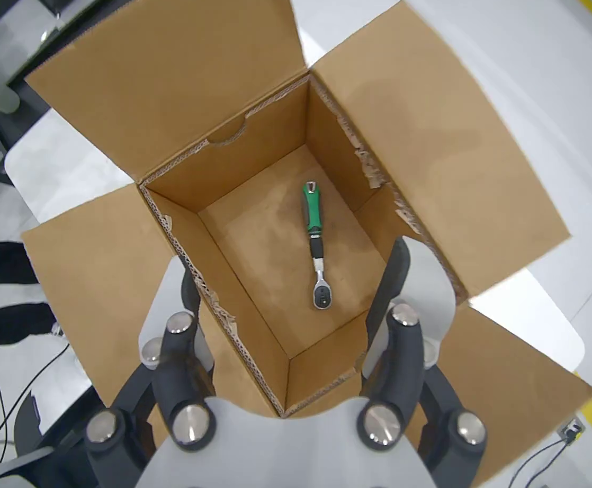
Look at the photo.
Please report the distance between the lens and point (281, 221). Use m.
Answer: 0.434m
As seen in the photo, which lies farther from the camera: point (184, 91) or the ratchet wrench at (315, 245)?
Answer: the ratchet wrench at (315, 245)
Which is closer to the camera if you compare point (143, 219) and point (87, 39)?
Answer: point (87, 39)
Give me the depth of point (277, 150). Use m.
Answer: 0.410m
